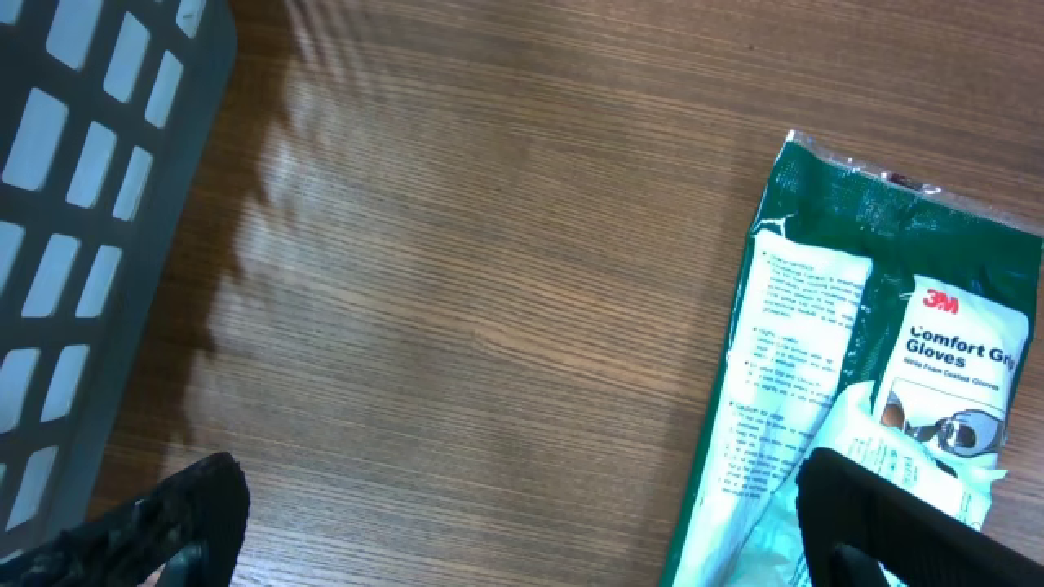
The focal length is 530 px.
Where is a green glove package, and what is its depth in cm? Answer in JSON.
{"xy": [886, 302], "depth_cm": 23.1}
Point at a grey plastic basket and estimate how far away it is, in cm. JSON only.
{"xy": [115, 64], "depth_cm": 16.5}
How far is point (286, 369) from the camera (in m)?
0.236
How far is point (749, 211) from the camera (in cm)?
24.7
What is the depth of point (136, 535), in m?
0.068
